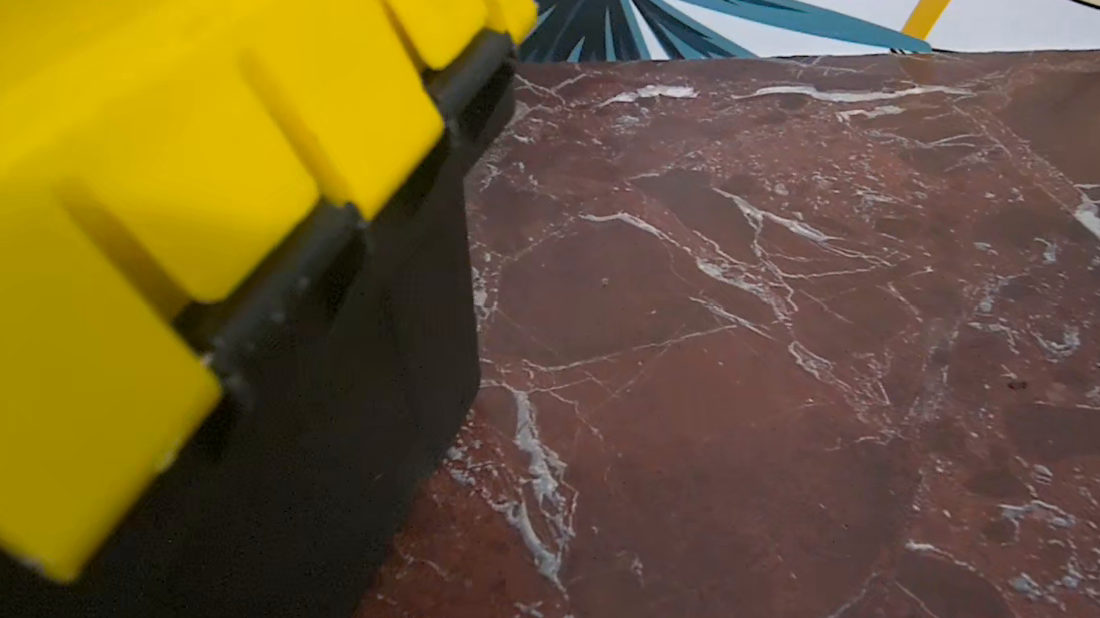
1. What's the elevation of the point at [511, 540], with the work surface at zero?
Around 0 centimeters
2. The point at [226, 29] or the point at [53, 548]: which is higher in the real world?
The point at [226, 29]
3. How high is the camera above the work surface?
Around 19 centimeters
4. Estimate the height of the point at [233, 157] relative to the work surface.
Around 15 centimeters
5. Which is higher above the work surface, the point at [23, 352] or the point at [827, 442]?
The point at [23, 352]
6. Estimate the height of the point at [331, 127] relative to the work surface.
Around 14 centimeters
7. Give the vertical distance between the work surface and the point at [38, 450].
Around 14 centimeters
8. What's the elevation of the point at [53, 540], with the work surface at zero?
Around 13 centimeters
